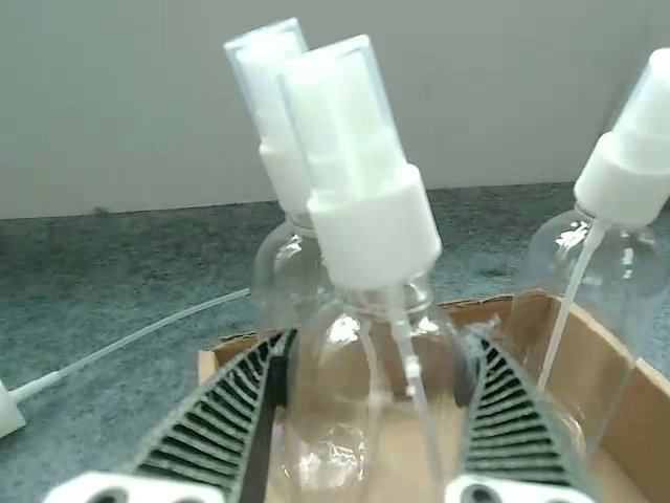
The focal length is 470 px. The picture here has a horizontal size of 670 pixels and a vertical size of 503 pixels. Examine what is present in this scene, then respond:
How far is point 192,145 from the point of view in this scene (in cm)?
34.9

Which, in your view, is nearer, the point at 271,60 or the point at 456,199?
the point at 271,60

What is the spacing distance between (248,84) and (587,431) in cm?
17.1

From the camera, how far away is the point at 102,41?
0.301 meters

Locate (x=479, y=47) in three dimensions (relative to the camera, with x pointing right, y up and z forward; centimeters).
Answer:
(10.4, 15.9, 36.9)

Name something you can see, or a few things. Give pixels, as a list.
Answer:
- sprayer-topped bottle [366,345]

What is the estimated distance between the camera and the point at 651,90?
11.4 cm

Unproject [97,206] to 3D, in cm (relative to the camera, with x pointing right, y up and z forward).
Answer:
(-18.5, 3.3, 35.2)

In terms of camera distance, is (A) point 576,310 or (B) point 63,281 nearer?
(A) point 576,310

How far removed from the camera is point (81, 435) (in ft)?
0.617

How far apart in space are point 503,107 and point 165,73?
0.876 ft

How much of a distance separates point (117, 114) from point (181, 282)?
0.439 ft

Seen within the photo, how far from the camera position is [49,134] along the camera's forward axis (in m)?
0.320

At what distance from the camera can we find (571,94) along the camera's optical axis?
0.412 metres

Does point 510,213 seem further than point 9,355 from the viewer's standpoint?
Yes

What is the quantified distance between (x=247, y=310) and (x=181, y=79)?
0.173m

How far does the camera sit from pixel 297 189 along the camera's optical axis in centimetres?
11.5

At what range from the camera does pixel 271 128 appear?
10.9cm
